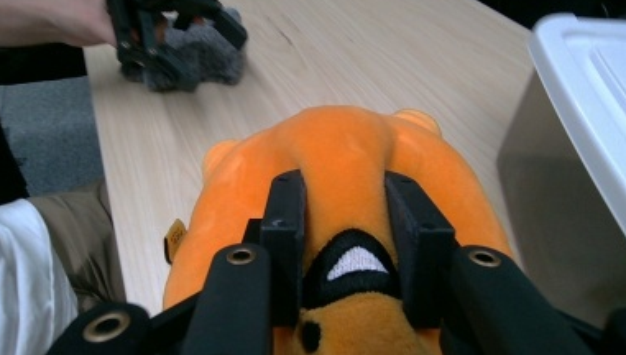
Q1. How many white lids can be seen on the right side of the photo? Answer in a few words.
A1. One white lid.

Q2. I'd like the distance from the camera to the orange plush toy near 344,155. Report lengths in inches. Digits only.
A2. 4.0

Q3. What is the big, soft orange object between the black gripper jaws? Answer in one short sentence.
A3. It is an orange plush toy.

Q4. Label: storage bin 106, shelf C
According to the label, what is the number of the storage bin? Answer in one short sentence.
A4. The storage bin is number 106.

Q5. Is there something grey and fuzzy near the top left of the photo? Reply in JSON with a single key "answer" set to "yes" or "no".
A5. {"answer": "yes"}

